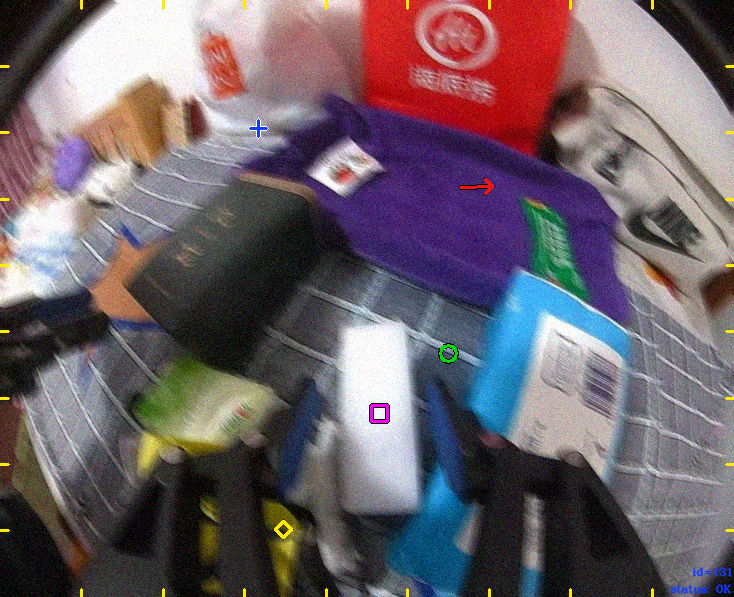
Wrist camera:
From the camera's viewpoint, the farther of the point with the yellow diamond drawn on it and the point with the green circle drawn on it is the point with the green circle drawn on it.
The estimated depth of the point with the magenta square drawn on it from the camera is 9.8 cm.
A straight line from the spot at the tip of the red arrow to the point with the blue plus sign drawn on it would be 31.9 cm long.
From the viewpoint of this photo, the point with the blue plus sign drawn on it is 31.2 cm away.
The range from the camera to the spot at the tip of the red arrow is 26.0 cm.
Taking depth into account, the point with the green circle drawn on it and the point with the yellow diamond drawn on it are 13.8 cm apart.
